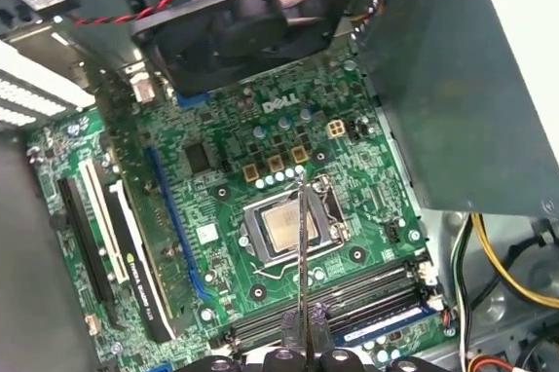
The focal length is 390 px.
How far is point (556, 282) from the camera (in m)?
0.288
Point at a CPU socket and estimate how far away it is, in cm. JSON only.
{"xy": [269, 226], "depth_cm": 26.8}
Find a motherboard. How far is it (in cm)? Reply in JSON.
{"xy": [169, 191], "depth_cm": 26.9}
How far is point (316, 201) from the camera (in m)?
0.271
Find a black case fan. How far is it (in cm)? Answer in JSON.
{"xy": [258, 20], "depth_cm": 16.8}
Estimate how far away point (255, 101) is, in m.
0.280
